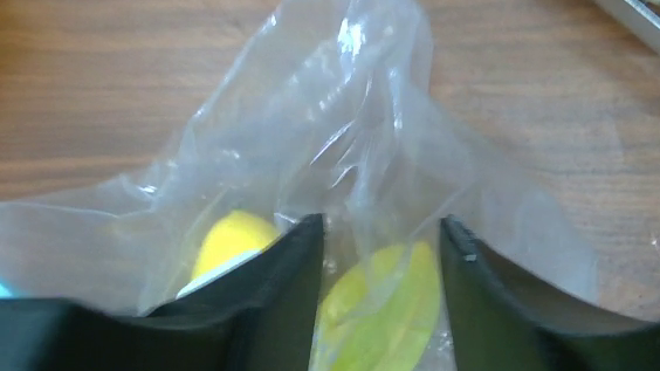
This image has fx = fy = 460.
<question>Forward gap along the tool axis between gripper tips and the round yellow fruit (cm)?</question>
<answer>5.4</answer>
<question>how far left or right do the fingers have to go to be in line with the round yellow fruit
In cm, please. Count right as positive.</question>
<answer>-7.8</answer>
